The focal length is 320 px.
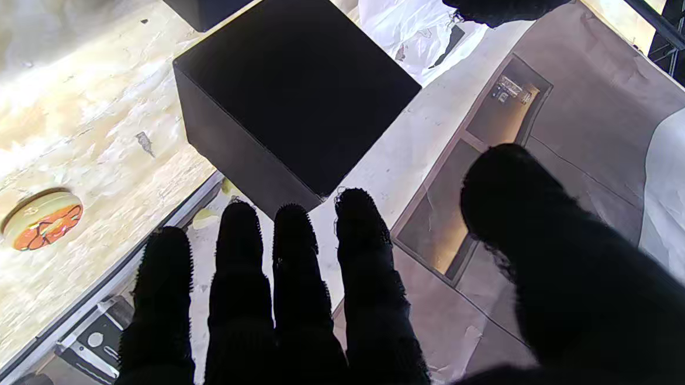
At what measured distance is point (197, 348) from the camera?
494 millimetres

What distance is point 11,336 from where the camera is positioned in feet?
1.089

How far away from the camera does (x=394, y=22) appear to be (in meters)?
0.366

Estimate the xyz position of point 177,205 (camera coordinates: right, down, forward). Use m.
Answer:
(-0.264, 0.020, 0.497)

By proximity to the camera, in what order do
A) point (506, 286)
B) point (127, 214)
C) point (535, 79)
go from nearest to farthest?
point (127, 214)
point (506, 286)
point (535, 79)

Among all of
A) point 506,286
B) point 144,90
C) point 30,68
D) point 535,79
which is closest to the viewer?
point 30,68

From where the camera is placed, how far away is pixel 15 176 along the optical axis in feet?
0.565

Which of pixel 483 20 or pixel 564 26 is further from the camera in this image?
pixel 564 26

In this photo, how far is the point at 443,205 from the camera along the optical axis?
66.9 centimetres

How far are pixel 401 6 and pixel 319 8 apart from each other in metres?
0.135

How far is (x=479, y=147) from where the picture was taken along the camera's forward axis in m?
0.764

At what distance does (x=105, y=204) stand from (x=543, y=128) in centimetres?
92.6

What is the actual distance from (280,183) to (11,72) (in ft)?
0.532

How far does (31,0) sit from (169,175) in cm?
27.8

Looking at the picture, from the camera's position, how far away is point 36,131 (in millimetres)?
161

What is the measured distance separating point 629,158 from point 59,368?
1257 mm

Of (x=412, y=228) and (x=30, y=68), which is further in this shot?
(x=412, y=228)

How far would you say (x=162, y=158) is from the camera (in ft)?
1.042

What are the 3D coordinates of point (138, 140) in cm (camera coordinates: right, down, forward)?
(-17.0, -4.3, 25.5)

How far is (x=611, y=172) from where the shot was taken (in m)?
0.820

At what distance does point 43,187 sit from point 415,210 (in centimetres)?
56.7

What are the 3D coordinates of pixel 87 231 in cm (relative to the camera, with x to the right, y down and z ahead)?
(-25.4, 3.9, 30.3)

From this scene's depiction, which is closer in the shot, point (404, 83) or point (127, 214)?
point (404, 83)
